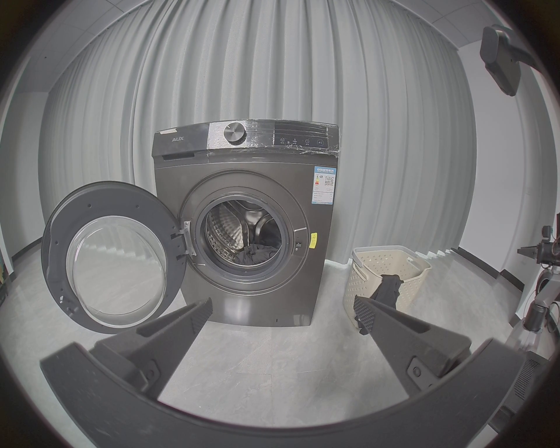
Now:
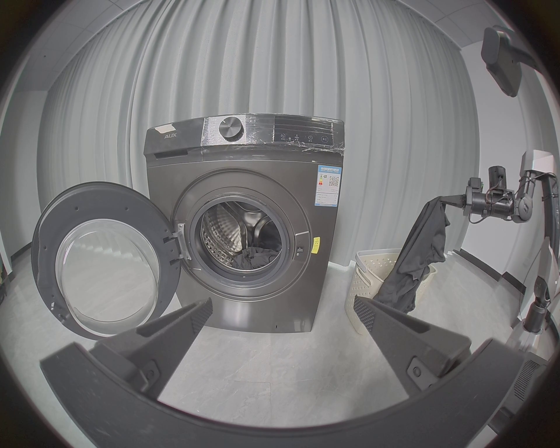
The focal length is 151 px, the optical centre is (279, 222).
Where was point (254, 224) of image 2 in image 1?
[255, 222]
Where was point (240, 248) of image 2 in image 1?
[241, 246]
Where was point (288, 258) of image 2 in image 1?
[287, 253]
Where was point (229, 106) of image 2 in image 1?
[230, 109]
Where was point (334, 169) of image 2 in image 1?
[330, 170]
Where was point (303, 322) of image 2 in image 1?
[302, 316]
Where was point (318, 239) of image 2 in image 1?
[315, 235]
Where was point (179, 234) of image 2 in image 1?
[185, 231]
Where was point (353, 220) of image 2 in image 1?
[351, 219]
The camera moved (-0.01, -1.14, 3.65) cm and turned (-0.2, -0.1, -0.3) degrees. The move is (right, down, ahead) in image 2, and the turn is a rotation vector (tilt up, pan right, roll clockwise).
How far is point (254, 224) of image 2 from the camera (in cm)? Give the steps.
Match in image 1: (255, 222)
Lens distortion: small
Corrected for the turn = (255, 222) rotated by (0.2, 0.1, 0.3) degrees = (255, 221)
Disparity in y = 221 - 224 = -3 px, too small to triangulate
Estimated depth ≈ 73.5 cm
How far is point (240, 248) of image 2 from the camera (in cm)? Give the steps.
Match in image 1: (241, 246)
Lens distortion: small
Corrected for the turn = (241, 246) rotated by (0.2, 0.1, 0.3) degrees = (241, 245)
Disparity in y = 245 - 248 = -3 px, too small to triangulate
Estimated depth ≈ 79.2 cm
